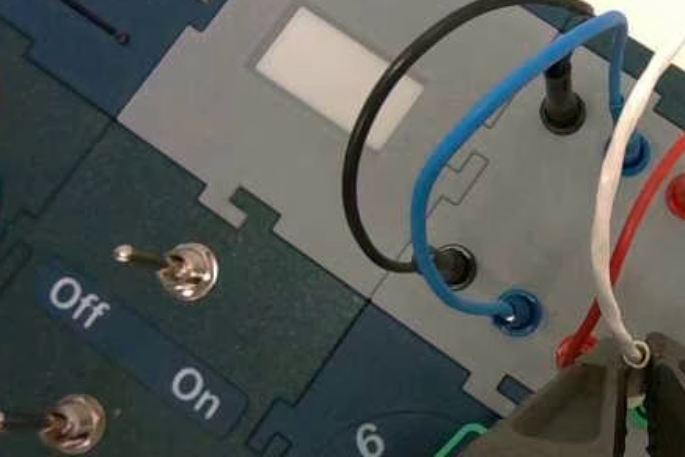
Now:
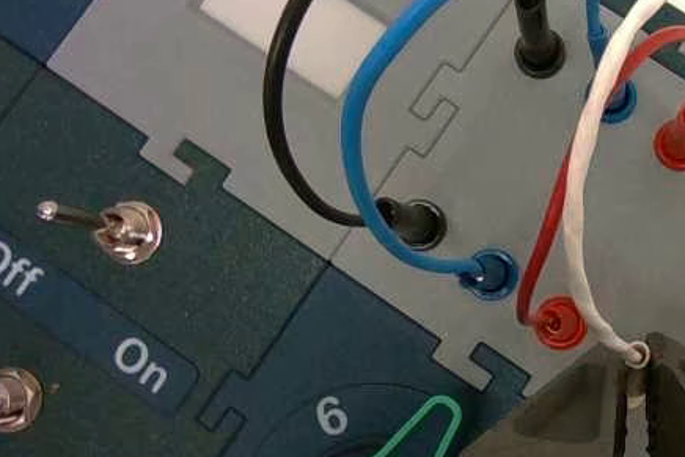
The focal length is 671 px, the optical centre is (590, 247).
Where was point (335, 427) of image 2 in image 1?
[373, 452]
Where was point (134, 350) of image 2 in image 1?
[190, 380]
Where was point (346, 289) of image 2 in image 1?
[384, 325]
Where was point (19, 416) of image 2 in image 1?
[85, 439]
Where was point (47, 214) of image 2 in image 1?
[123, 256]
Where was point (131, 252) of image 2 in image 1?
[188, 289]
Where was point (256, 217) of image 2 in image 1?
[304, 258]
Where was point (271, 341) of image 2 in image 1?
[315, 372]
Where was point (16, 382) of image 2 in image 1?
[83, 407]
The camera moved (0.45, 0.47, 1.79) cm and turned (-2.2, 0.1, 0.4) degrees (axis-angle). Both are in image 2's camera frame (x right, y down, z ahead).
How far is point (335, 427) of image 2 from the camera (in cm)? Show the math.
Same point in image 1: (373, 452)
Lens distortion: small
Corrected for the turn = (373, 452) rotated by (2.2, -0.1, -0.4) degrees = (375, 426)
Shift in x = 375 − 335 = 40 px
Pixels from centre = 375 − 590 = -215 px
Depth = (focal length × move right − pixels from centre × move ahead) / shift = (671 × 0.45 − (-215) × 1.79) / 40 = (301.95 − (-384.85)) / 40 = 686.8 / 40 = 17.2 cm
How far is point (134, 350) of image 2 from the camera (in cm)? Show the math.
Same point in image 1: (190, 380)
Lens distortion: small
Corrected for the turn = (190, 380) rotated by (2.2, -0.1, -0.4) degrees = (192, 356)
Shift in x = 192 − 134 = 58 px
Pixels from centre = 192 − 590 = -398 px
Depth = (focal length × move right − pixels from centre × move ahead) / shift = (671 × 0.45 − (-398) × 1.79) / 58 = (301.95 − (-712.42)) / 58 = 1014.37 / 58 = 17.5 cm
